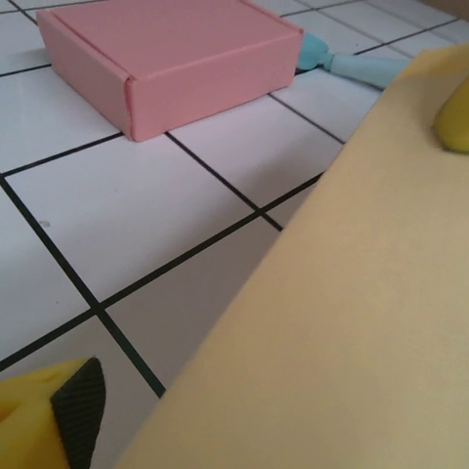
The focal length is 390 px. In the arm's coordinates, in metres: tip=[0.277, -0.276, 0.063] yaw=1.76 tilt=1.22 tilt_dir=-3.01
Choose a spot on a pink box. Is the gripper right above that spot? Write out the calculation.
Pink box: at (159, 65)
Spot straight below the gripper: (234, 377)
Error right in the image ≈ -0.041 m
Error up in the image ≈ 0.185 m
Image right, in the arm's axes = (cos(yaw), sin(yaw)) = (cos(1.76), sin(1.76)) = (-0.188, 0.982)
Image up, in the arm's axes = (-sin(yaw), cos(yaw)) = (-0.982, -0.188)
Move = error right × image right + error up × image up = -0.041 × (-0.188, 0.982) + 0.185 × (-0.982, -0.188) = (-0.174, -0.075) m
New position = tip + move = (0.277, -0.276) + (-0.174, -0.075) = (0.103, -0.351) m
Distance to move = √((-0.174)² + (-0.075)²) = 0.189 m
Lined up (within 0.02 m)? 0.189 ≥ 0.02, so no
